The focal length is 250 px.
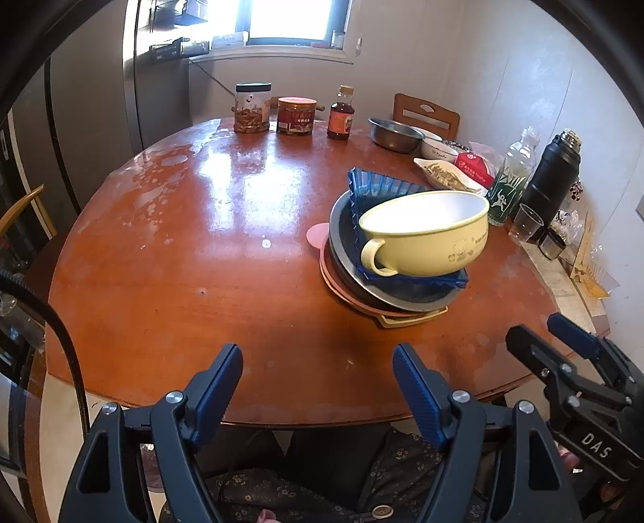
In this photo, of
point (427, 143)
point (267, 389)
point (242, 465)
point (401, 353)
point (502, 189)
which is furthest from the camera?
point (427, 143)

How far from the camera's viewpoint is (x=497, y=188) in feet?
1.214

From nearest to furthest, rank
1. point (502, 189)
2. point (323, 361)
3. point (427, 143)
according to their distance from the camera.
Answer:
point (323, 361) < point (502, 189) < point (427, 143)

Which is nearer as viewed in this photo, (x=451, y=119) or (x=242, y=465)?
(x=242, y=465)

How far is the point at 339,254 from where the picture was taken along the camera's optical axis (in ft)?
0.655

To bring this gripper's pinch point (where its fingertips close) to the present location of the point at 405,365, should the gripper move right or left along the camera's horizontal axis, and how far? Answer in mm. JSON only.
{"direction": "right", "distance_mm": 37}

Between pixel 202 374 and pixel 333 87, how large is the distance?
1522 mm

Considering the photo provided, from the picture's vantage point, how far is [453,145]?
0.645 m

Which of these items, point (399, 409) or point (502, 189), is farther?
point (502, 189)

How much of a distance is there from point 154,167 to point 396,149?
586 millimetres

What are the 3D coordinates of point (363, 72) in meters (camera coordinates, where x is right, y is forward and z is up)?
(0.247, 1.020, 1.188)

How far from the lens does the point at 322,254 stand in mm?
231

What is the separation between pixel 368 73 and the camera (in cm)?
102.0

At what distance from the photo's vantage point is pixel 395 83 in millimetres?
1068

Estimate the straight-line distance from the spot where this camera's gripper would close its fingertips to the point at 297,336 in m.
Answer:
0.086

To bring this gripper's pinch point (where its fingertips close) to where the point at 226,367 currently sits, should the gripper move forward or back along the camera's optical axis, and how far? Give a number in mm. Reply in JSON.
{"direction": "back", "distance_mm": 39}

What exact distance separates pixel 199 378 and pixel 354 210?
0.169m

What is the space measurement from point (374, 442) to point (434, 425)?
323mm

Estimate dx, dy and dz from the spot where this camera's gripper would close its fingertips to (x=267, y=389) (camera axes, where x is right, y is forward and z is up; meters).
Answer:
(-0.041, 0.048, -0.051)

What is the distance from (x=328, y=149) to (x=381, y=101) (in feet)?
3.501

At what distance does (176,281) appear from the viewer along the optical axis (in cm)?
22.9

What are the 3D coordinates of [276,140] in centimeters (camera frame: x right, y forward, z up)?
(-10.4, 51.9, 33.8)

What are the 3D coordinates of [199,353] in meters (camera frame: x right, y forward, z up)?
(-0.103, 0.187, -0.062)

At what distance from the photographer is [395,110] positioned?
1028 mm

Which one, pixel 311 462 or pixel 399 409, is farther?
pixel 311 462

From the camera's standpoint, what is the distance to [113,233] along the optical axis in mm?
258

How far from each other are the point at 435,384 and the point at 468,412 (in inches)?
0.74
